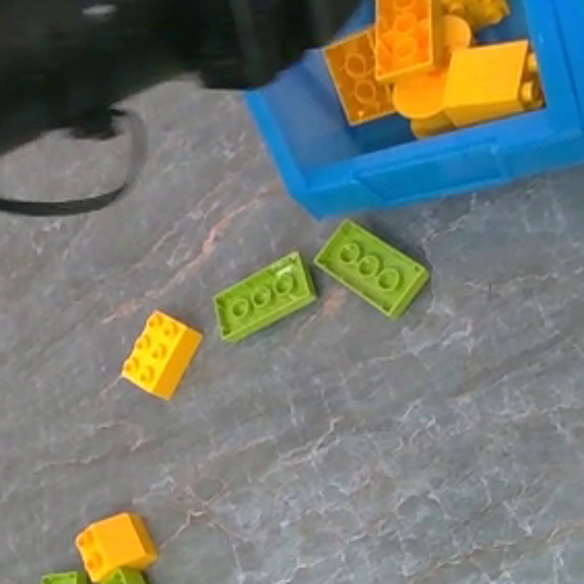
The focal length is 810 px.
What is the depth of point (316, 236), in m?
0.494
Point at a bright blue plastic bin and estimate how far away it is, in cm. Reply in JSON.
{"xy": [335, 168], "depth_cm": 43.0}
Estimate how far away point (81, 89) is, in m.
0.244
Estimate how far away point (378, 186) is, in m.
0.429
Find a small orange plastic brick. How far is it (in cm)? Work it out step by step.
Location: (116, 543)
Edge pixels: (82, 558), (149, 535)
Apparent size = sqrt((149 - 82)^2 + (558 - 535)^2) = 71 px
Physical size: about 4.1 cm
Distance = focal length * physical size / apparent size = 810 * 4.1 / 71 = 46.8 cm
